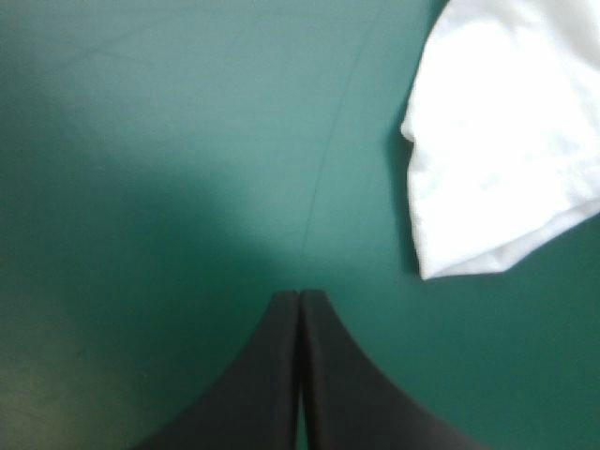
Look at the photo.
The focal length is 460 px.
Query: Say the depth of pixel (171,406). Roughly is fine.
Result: Estimated at 16 cm.
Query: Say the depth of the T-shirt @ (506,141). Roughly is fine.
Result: Estimated at 18 cm.
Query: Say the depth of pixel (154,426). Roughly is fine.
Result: Estimated at 16 cm.
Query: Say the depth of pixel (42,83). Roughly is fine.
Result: Estimated at 15 cm.
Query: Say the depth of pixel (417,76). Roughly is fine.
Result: Estimated at 17 cm.
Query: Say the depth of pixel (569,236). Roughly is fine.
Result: Estimated at 19 cm.
